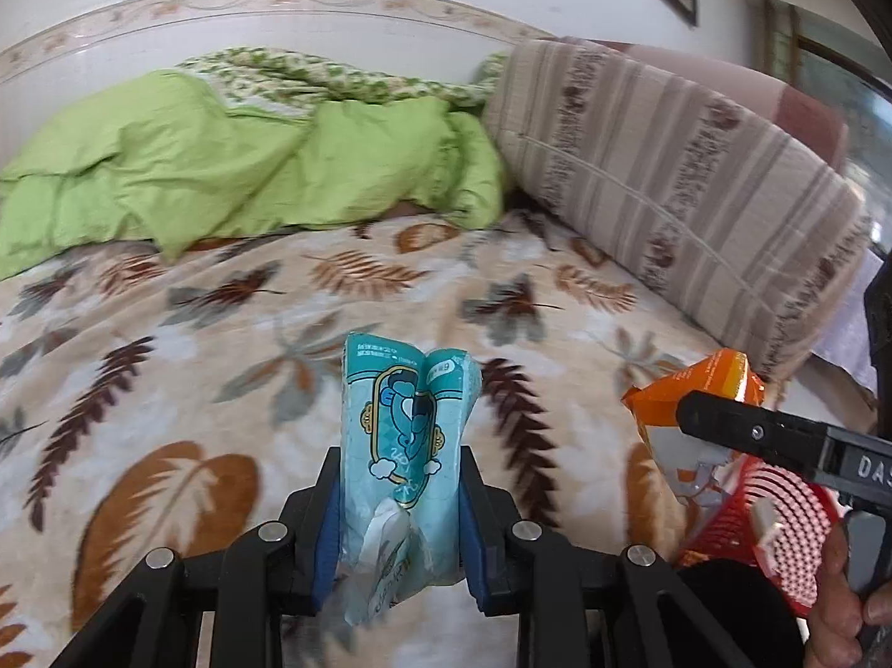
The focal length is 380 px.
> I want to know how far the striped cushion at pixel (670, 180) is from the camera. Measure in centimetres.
about 43.5 centimetres
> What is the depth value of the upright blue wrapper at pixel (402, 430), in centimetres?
about 10.3 centimetres
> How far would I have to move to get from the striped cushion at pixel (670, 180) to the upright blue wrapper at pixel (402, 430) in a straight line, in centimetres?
about 60.7 centimetres
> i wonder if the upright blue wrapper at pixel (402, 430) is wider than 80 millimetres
no
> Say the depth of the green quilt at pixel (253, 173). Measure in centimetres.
about 54.6 centimetres
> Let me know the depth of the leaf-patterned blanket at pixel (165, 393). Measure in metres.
about 0.293 metres
